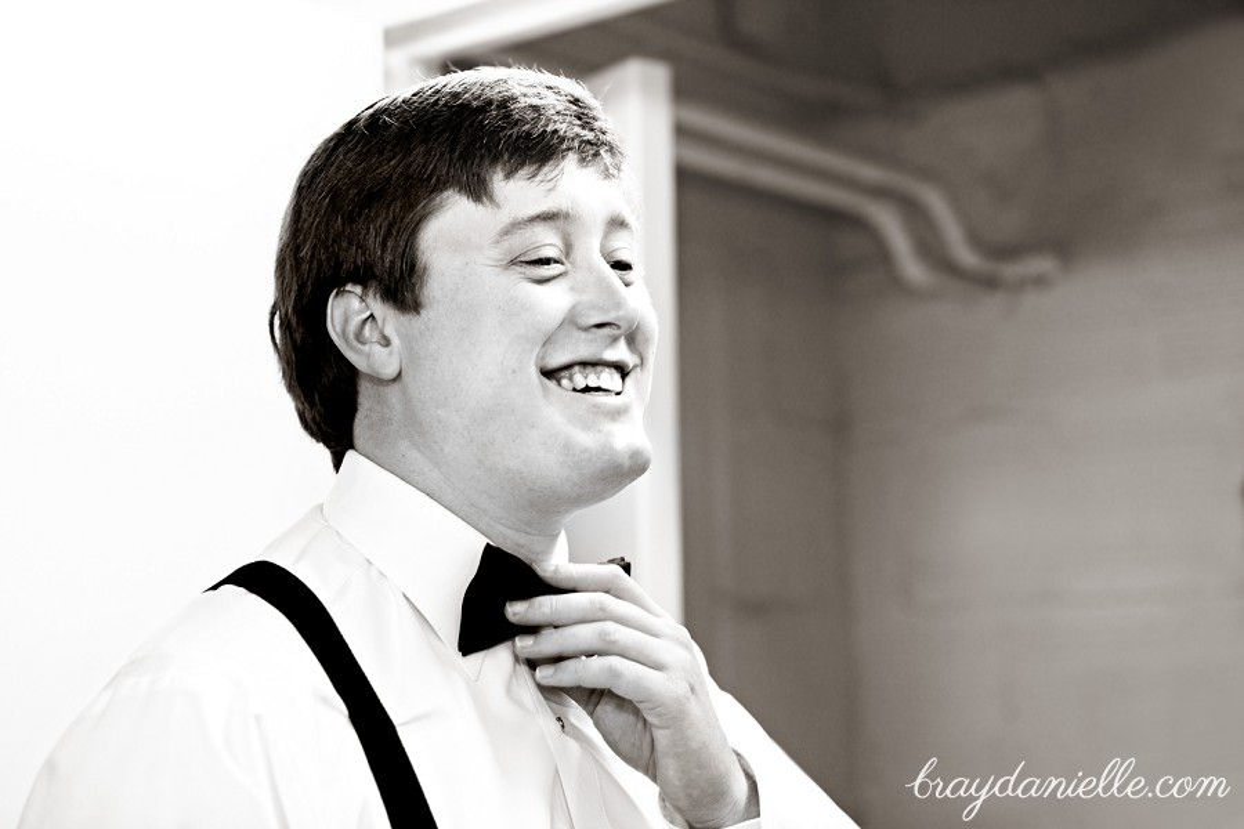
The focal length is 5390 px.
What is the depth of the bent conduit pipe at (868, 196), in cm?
443.4
